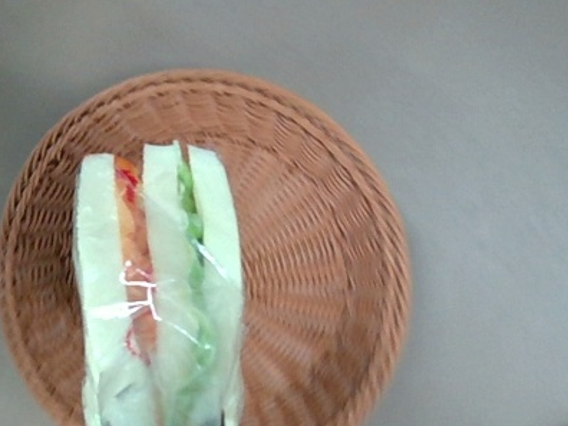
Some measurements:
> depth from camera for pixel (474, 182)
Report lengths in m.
0.412 m, roughly.
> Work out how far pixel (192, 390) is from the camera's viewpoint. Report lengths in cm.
It's about 13.8 cm away.
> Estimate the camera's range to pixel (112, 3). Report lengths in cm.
Depth: 42.0 cm.
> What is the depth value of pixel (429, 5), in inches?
It's about 16.0 in away.
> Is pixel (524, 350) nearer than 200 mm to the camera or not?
Nope
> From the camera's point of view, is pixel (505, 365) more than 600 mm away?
Nope
